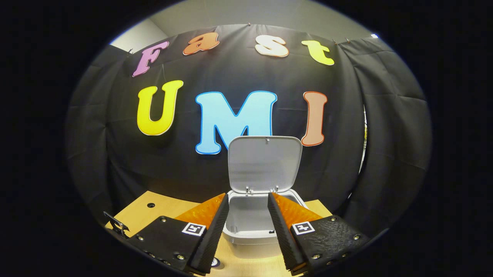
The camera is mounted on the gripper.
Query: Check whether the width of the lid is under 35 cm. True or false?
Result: True
